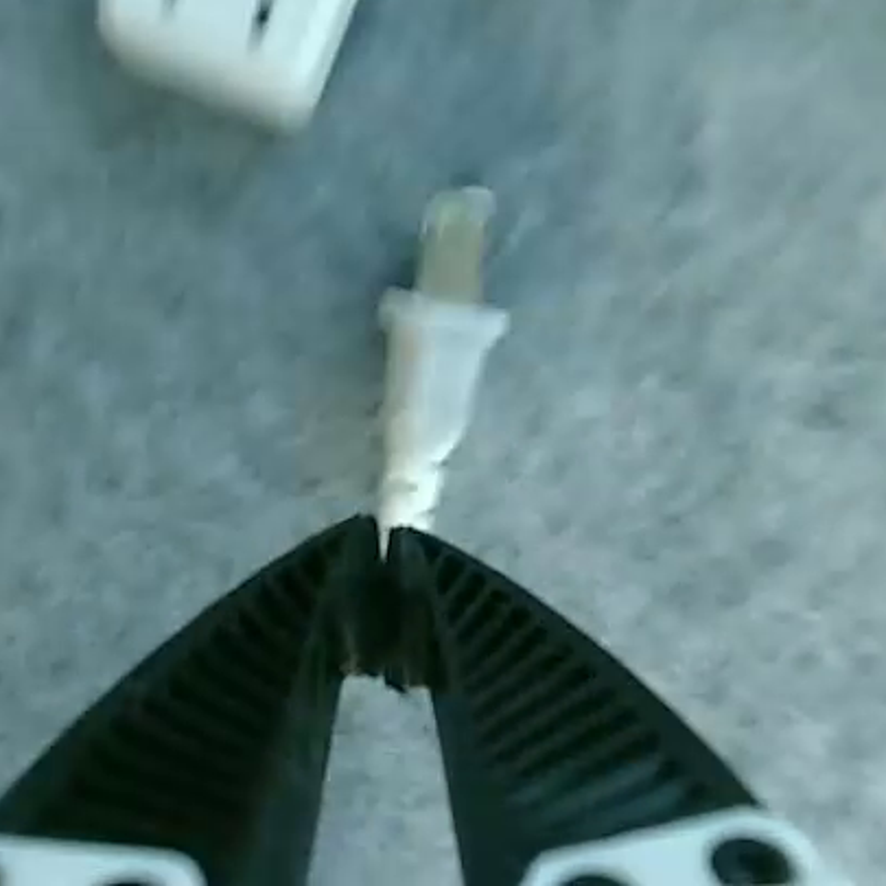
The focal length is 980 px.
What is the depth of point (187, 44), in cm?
14.3
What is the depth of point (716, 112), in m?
0.17
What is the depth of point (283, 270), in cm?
15.8
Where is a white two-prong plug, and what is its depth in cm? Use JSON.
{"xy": [436, 351], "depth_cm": 14.3}
